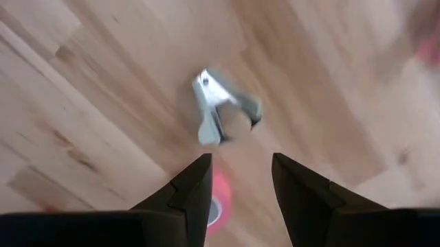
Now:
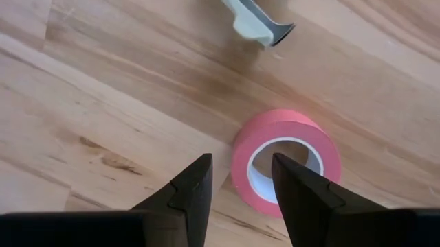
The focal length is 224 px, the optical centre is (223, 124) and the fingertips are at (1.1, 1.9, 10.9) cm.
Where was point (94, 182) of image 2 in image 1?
[54, 164]
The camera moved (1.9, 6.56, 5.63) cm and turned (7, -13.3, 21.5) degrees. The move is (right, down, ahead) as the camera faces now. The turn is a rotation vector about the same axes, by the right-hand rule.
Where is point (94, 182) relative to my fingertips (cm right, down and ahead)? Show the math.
Match in image 1: (54, 164)
Lens distortion: small
Without the rotation = (54, 164) rotated by (-7, 13.3, -21.5) degrees = (146, 232)
Shift in x = 146 - 94 = 52 px
Pixels from centre = 146 - 223 = -77 px
Depth = (focal length * move right - pixels from centre * move ahead) / shift = (224 * 1.9 - (-77) * 5.63) / 52 = (425.6 - (-433.51)) / 52 = 859.11 / 52 = 16.5 cm
Right of the camera ~ -9.7 cm
Down from the camera ~ 4.3 cm
From the fingertips = (right, down, depth) - fingertips = (-9.7, 4.3, 16.5) - (1.1, 1.9, 10.9) = (-10.8, 2.4, 5.6) cm
Would closing now pinch that exact spot? no
